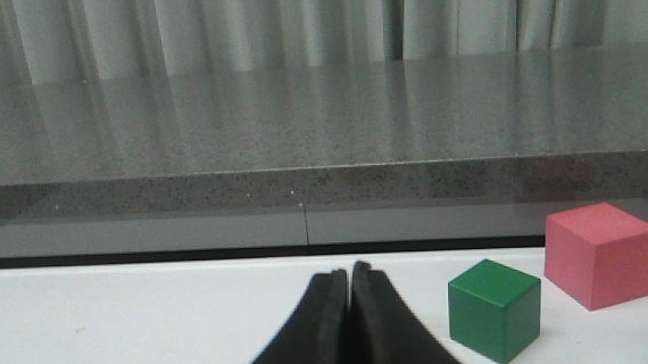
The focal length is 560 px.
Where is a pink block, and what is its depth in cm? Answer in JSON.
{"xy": [600, 248], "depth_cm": 43.5}
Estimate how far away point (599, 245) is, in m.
0.434
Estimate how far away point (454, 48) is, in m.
1.152
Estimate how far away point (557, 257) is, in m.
0.481
